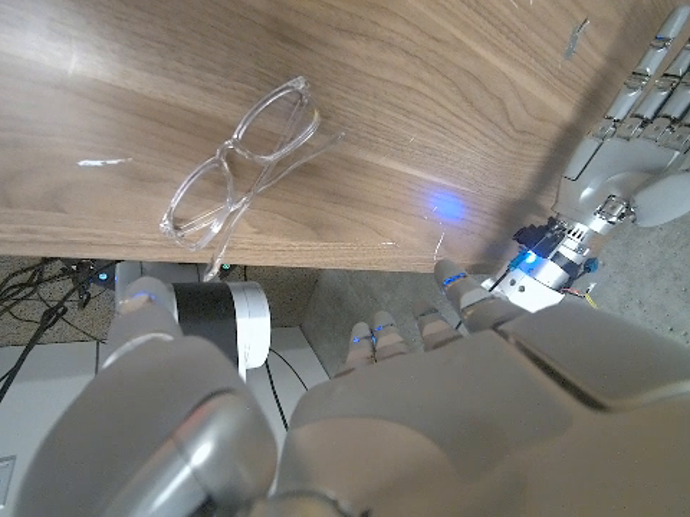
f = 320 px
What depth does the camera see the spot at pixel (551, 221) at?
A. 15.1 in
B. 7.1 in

A

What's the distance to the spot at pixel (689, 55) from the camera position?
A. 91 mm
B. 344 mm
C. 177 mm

B

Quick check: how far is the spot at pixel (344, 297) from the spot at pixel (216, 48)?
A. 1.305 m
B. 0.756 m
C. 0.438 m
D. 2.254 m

A

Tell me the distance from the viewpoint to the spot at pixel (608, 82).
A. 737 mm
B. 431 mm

B

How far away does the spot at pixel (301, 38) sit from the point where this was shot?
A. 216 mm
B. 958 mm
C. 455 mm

A

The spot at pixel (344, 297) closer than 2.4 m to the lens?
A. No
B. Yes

B

